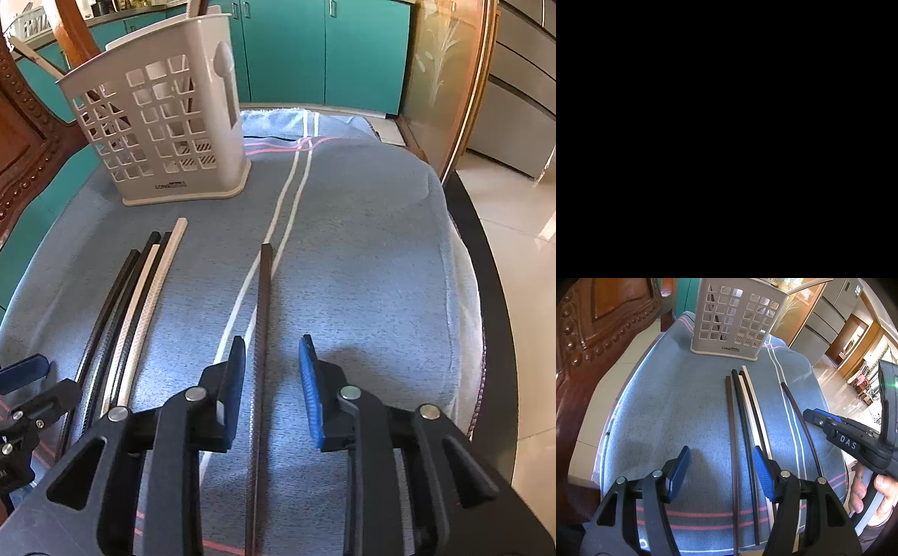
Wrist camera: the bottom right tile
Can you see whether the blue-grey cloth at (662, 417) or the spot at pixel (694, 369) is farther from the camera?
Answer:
spot at pixel (694, 369)
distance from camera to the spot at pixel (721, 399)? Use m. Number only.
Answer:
0.172
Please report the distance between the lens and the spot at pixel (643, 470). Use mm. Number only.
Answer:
101
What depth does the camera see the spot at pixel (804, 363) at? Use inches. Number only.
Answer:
10.6
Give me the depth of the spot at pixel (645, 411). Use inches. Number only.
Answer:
5.0
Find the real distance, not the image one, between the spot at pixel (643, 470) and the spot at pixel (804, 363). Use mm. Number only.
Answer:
381
